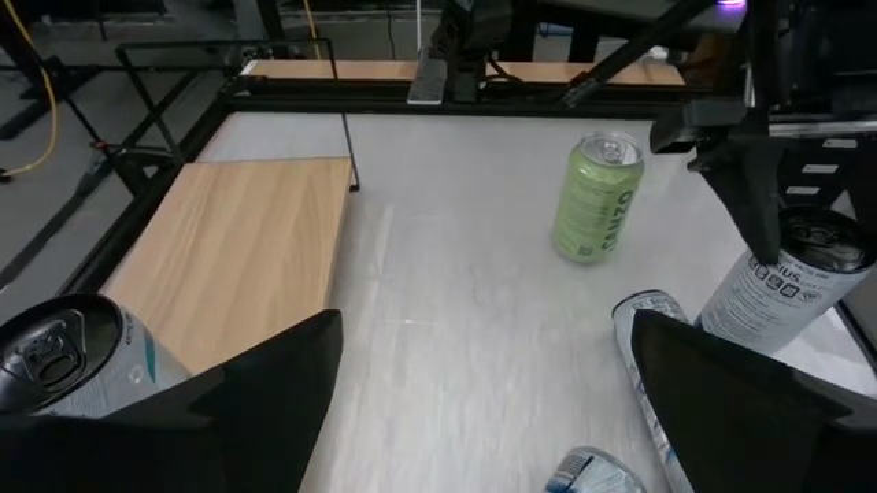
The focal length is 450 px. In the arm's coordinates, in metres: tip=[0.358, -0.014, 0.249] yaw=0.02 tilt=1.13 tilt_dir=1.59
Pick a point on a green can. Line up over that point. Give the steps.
Green can: at (604, 169)
Spot straight below the gripper: below the picture
Gap right in the picture ~ 0.125 m
Gap up in the picture ~ 0.247 m
Picture right, in the arm's axes = (cos(yaw), sin(yaw)) = (cos(0.02), sin(0.02)) = (1.000, 0.020)
Picture up, in the arm's axes = (-sin(yaw), cos(yaw)) = (-0.020, 1.000)
Move = gap right * picture right + gap up * picture up = 0.125 * (1.000, 0.020) + 0.247 * (-0.020, 1.000) = (0.120, 0.249) m
New position = tip + move = (0.358, -0.014) + (0.120, 0.249) = (0.478, 0.235) m
Distance to move = sqrt(0.120**2 + 0.249**2) = 0.276 m
Lined up before moving (within 0.02 m)? 0.276 >= 0.02, so no
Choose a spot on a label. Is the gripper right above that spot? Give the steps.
Label: at (772, 299)
Spot straight below the gripper: below the picture
Gap right in the picture ~ 0.196 m
Gap up in the picture ~ 0.109 m
Picture right, in the arm's axes = (cos(yaw), sin(yaw)) = (cos(0.02), sin(0.02)) = (1.000, 0.020)
Picture up, in the arm's axes = (-sin(yaw), cos(yaw)) = (-0.020, 1.000)
Move = gap right * picture right + gap up * picture up = 0.196 * (1.000, 0.020) + 0.109 * (-0.020, 1.000) = (0.194, 0.113) m
New position = tip + move = (0.358, -0.014) + (0.194, 0.113) = (0.552, 0.099) m
Distance to move = sqrt(0.194**2 + 0.113**2) = 0.225 m
Lined up (within 0.02 m)? 0.225 >= 0.02, so no
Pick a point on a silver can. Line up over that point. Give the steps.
Silver can: at (592, 473)
Spot straight below the gripper: below the picture
Gap right in the picture ~ 0.080 m
Gap up in the picture ~ 0.030 m
Picture right, in the arm's axes = (cos(yaw), sin(yaw)) = (cos(0.02), sin(0.02)) = (1.000, 0.020)
Picture up, in the arm's axes = (-sin(yaw), cos(yaw)) = (-0.020, 1.000)
Move = gap right * picture right + gap up * picture up = 0.080 * (1.000, 0.020) + 0.030 * (-0.020, 1.000) = (0.079, 0.032) m
New position = tip + move = (0.358, -0.014) + (0.079, 0.032) = (0.437, 0.018) m
Distance to move = sqrt(0.079**2 + 0.032**2) = 0.085 m
Lined up before moving (within 0.02 m)? 0.085 >= 0.02, so no
